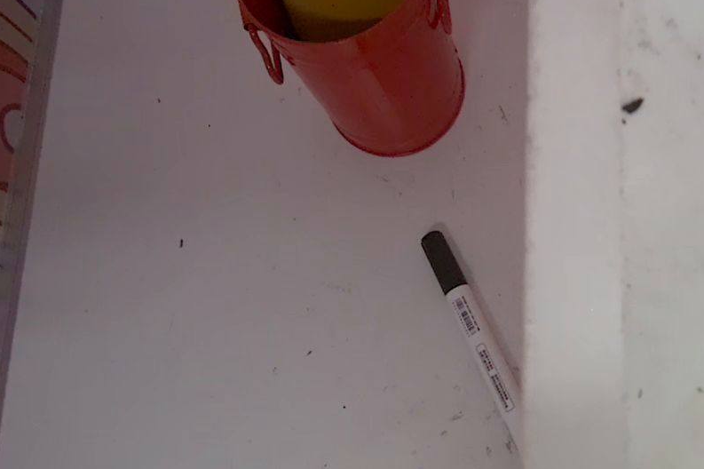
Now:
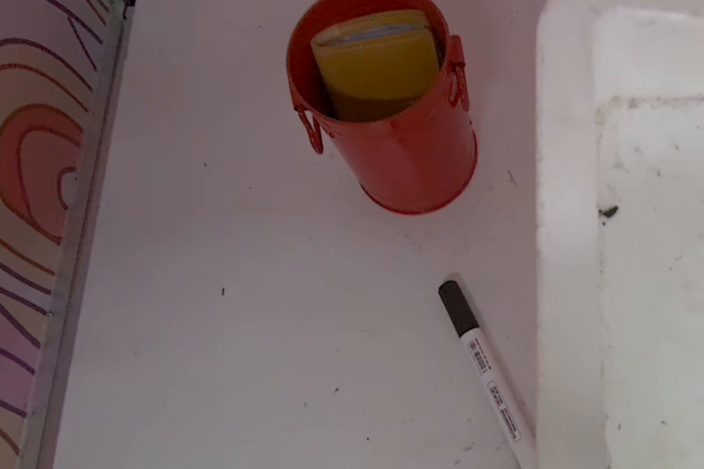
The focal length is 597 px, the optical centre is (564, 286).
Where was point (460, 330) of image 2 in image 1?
[445, 287]
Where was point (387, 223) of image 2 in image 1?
[362, 166]
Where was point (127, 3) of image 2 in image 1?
out of view
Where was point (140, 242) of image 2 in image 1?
[89, 188]
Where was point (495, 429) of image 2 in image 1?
[485, 396]
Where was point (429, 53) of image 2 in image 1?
out of view
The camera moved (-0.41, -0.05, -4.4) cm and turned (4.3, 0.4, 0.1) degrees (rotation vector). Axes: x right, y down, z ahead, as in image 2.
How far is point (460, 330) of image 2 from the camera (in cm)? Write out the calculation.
Match in image 1: (445, 287)
Lens distortion: small
Without the rotation = (445, 287) rotated by (-4.3, -0.4, -0.1) degrees = (440, 332)
Parallax in x = 440 - 460 = -20 px
Pixels from centre = 440 - 564 = -124 px
Depth = (focal length × move right - pixels from centre × move ahead) / parallax = (597 × (-0.41) - (-124) × (-4.4)) / (-20) = (-244.77 - 545.6) / (-20) = -790.37 / (-20) = 39.5 cm
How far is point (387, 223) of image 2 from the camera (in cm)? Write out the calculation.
Match in image 1: (362, 166)
Lens distortion: small, but non-square pixels can throw off triangulation
Depth ≈ 42.9 cm
